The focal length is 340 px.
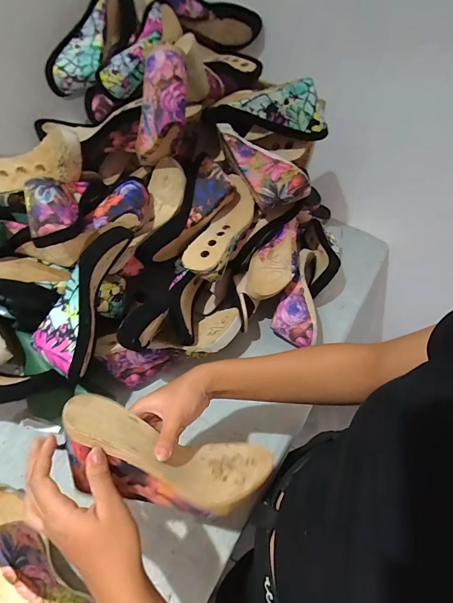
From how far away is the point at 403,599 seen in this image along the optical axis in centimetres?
15.4

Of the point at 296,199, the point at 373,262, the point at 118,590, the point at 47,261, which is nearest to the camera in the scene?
the point at 118,590

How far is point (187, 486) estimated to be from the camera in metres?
0.337

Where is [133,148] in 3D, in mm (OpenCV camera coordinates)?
(-172, -283, 619)

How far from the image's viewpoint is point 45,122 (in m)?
0.647

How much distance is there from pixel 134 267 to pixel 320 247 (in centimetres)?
40.0

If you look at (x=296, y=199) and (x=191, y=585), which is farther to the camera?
(x=296, y=199)

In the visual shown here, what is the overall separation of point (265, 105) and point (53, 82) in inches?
14.60

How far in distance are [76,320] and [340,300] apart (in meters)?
0.514

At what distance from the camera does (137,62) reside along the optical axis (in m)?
0.536

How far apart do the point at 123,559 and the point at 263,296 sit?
419mm

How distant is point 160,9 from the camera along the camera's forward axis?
58.9 centimetres

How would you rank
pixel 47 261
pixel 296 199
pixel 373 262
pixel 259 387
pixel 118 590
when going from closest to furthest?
pixel 118 590 < pixel 259 387 < pixel 47 261 < pixel 296 199 < pixel 373 262

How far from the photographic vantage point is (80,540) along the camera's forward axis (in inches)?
10.25

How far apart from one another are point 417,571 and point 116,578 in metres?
0.218

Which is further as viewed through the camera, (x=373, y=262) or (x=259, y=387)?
(x=373, y=262)

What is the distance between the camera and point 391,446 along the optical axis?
0.668 feet

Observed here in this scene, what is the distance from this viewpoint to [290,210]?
619 mm

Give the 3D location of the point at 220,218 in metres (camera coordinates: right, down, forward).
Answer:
(-0.011, -0.156, 0.626)

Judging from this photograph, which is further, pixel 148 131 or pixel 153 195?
pixel 153 195

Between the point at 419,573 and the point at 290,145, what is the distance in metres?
0.621

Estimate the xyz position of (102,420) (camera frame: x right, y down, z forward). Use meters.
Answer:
(-0.121, 0.117, 0.330)

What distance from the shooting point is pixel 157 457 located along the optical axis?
1.099 ft
